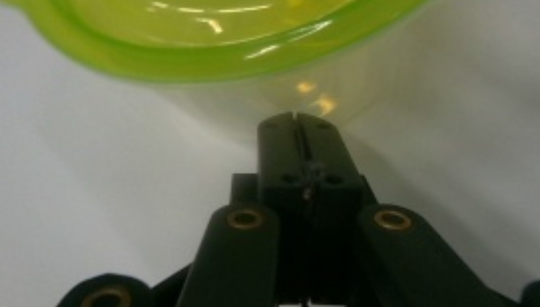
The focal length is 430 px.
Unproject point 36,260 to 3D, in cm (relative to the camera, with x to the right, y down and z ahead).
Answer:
(-7.8, 3.6, 14.3)

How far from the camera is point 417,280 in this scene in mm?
60

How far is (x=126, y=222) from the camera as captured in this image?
0.461ft

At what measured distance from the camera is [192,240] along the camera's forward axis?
134 millimetres

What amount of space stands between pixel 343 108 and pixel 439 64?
1.43 inches

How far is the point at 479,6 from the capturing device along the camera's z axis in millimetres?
140

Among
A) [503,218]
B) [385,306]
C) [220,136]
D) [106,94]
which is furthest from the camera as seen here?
[106,94]

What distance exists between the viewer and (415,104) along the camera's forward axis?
0.437 ft

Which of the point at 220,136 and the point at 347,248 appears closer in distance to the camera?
the point at 347,248

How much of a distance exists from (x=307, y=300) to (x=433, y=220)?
0.055 meters

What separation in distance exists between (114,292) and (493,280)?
95mm

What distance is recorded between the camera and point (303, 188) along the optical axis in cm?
7.8

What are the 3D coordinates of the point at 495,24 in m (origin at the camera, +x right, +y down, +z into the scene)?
(0.070, -0.040, 0.136)

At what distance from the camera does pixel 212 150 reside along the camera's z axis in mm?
143

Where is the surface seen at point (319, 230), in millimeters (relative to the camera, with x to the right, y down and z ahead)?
(9, 14, 79)

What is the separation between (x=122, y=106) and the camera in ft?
0.515

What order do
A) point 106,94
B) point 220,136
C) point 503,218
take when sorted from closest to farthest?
point 503,218
point 220,136
point 106,94

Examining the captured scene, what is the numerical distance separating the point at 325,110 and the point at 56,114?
105mm

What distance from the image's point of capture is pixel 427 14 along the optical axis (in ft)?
0.442

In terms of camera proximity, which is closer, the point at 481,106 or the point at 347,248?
the point at 347,248

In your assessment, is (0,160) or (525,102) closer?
(525,102)

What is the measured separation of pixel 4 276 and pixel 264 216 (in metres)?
0.117

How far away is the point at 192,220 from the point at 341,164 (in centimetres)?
6.8
